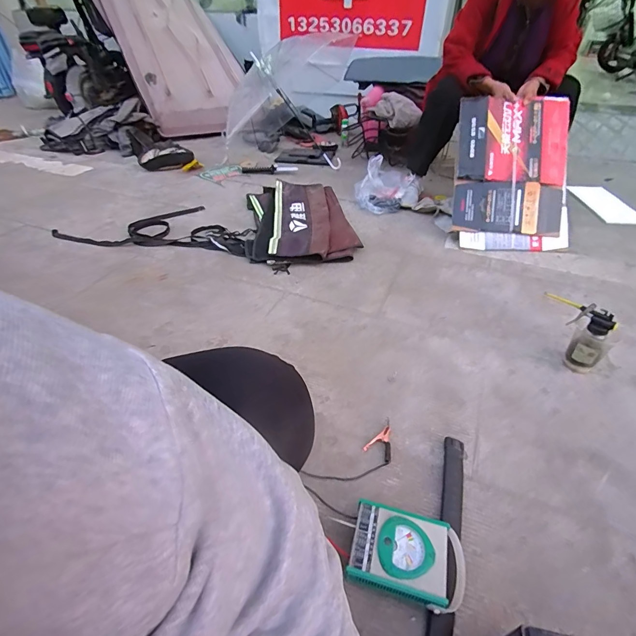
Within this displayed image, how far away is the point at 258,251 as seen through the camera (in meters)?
1.225

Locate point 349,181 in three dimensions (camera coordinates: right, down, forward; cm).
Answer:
(16.2, -69.7, 186.2)

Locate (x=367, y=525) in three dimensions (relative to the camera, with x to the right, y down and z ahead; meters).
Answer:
(0.077, 0.324, 0.571)

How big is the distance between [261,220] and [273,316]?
54.4 cm

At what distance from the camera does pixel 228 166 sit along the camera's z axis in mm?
1868

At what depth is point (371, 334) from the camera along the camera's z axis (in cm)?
98.9

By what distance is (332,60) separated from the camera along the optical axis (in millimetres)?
1955

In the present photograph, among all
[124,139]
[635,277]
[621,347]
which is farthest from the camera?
[124,139]

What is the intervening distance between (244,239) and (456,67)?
1.045 metres

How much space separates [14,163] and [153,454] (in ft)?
7.720

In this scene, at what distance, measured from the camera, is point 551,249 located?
1310mm

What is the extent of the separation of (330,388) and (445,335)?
1.193 ft

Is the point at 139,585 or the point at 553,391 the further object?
the point at 553,391

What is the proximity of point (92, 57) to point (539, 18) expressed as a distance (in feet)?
7.164

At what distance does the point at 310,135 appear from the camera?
7.324 ft

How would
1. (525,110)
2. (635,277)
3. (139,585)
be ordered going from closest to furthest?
(139,585), (635,277), (525,110)

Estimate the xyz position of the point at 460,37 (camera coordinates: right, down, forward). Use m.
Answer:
(0.548, -1.080, 1.404)

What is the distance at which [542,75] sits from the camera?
135.0cm

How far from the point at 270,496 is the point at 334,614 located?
0.325 feet

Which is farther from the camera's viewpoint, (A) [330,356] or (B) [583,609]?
(A) [330,356]

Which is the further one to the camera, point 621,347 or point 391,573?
point 621,347

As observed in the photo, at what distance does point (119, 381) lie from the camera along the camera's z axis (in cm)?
14.5

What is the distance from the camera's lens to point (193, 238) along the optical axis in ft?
4.305
